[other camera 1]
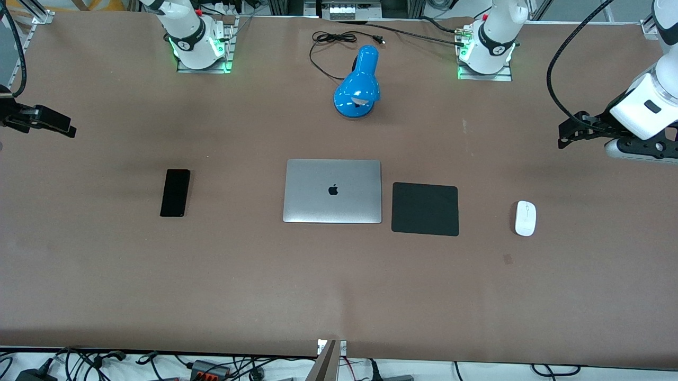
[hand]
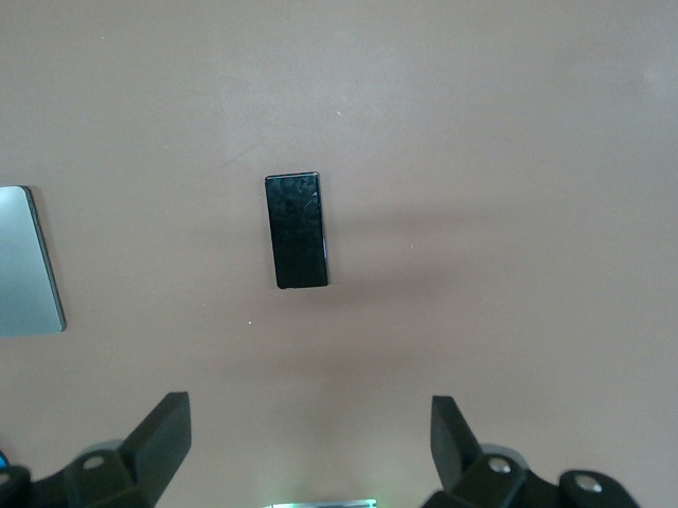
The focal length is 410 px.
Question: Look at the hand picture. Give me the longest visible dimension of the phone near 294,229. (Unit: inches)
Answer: 6.2

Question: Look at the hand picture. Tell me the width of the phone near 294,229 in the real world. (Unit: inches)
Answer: 2.8

